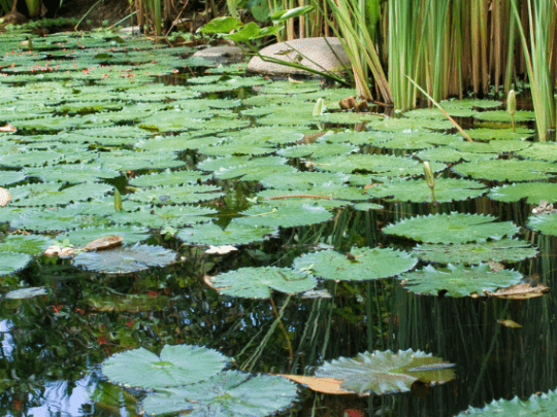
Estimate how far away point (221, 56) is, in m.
4.328
